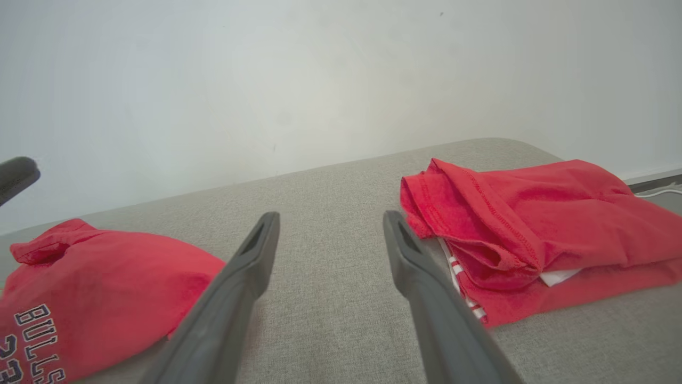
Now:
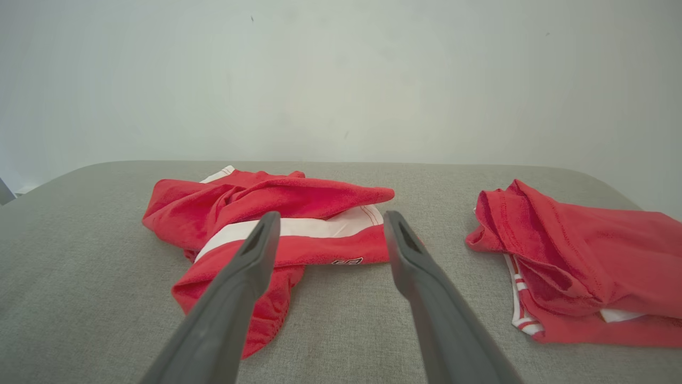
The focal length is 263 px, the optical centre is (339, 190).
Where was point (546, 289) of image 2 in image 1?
[480, 267]
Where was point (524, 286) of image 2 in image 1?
[460, 268]
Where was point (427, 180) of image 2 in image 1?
[357, 177]
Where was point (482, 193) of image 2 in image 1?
[403, 179]
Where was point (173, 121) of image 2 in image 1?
[76, 171]
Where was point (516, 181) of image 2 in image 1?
[433, 160]
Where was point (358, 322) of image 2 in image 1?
[288, 362]
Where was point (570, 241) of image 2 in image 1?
[495, 210]
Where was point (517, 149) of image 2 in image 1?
[442, 128]
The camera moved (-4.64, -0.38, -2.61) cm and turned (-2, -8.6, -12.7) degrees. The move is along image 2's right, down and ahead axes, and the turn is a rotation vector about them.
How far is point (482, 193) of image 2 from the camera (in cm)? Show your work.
Match in image 1: (403, 179)
Lens distortion: small
Corrected for the turn = (403, 179) rotated by (2, 8.6, 12.7) degrees = (448, 189)
Disparity in x = 448 - 482 = -34 px
Pixels from centre = 448 - 339 = 109 px
Depth = (focal length × move right - pixels from centre × move ahead) / disparity = (263 × (-4.64) - 109 × (-2.61)) / (-34) = (-1220.32 - (-284.49)) / (-34) = -935.83 / (-34) = 27.5 cm
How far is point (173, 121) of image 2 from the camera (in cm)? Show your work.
Match in image 1: (76, 171)
Lens distortion: too large to triangulate
Depth ≈ 65.0 cm
